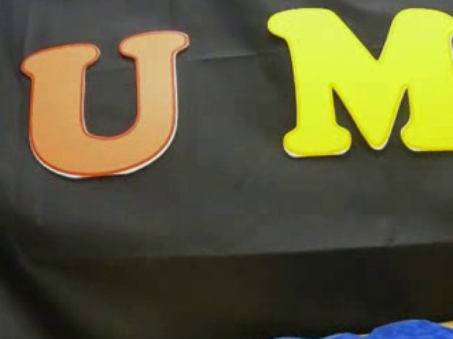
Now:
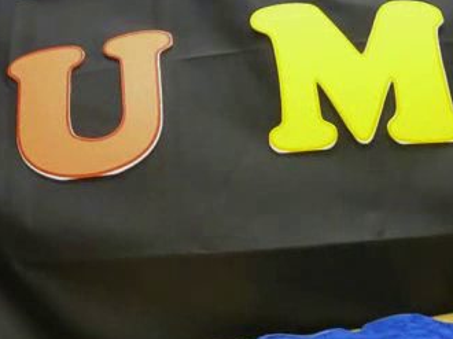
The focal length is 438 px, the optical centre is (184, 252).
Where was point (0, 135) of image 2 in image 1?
[12, 131]
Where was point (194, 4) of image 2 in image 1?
[211, 6]
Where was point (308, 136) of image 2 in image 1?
[322, 141]
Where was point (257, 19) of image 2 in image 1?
[274, 23]
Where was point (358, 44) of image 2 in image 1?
[374, 50]
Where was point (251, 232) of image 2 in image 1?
[264, 235]
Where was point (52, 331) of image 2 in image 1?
[59, 330]
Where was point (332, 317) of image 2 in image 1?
[342, 322]
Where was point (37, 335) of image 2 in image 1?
[44, 334]
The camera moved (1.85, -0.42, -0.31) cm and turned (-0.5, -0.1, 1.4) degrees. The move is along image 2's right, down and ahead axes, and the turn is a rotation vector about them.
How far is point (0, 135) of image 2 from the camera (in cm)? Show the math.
Match in image 1: (12, 131)
Lens distortion: too large to triangulate
Depth ~ 70.4 cm
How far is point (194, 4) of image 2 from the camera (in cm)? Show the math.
Match in image 1: (211, 6)
Lens distortion: too large to triangulate
Depth ~ 64.9 cm
